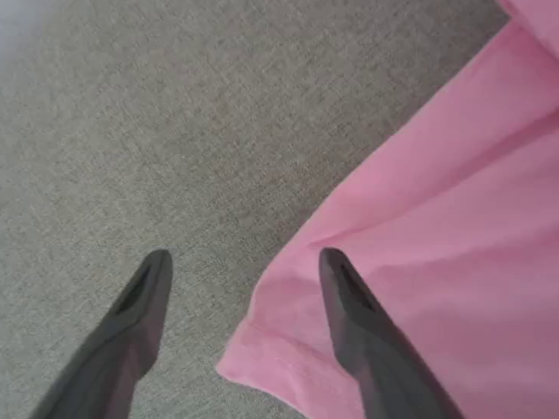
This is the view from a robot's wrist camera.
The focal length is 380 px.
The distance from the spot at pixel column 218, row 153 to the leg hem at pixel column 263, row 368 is 8.4 centimeters.
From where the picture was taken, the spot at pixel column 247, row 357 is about 13.8 centimeters away.
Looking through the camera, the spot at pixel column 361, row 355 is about 7.4 centimeters away.
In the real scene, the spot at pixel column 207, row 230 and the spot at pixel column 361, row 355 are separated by 9.1 centimeters, point to point.
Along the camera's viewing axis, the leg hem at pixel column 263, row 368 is 13.6 centimeters out.
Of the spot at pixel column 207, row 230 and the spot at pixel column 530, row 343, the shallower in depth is the spot at pixel column 530, row 343.
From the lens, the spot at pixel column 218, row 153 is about 15.3 centimeters away.
